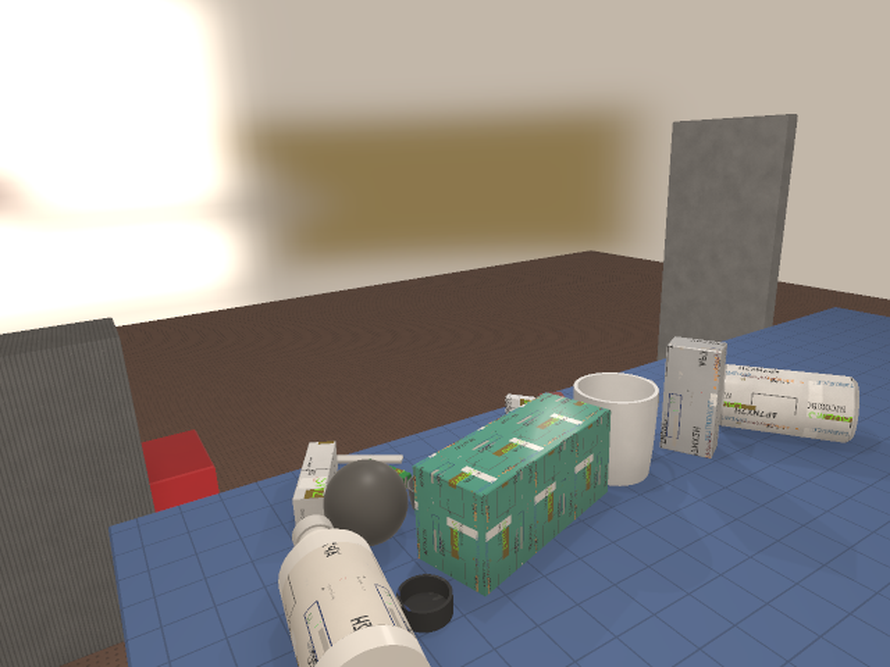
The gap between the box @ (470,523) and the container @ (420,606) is 0.7 inches.
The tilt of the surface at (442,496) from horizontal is 90 degrees.
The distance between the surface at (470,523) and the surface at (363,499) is 3.4 inches.
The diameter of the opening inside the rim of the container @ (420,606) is 1.3 inches.
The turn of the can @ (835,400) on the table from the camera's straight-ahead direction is 64 degrees.
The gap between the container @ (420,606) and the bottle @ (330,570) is 0.4 inches.
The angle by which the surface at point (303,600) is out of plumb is 45 degrees.
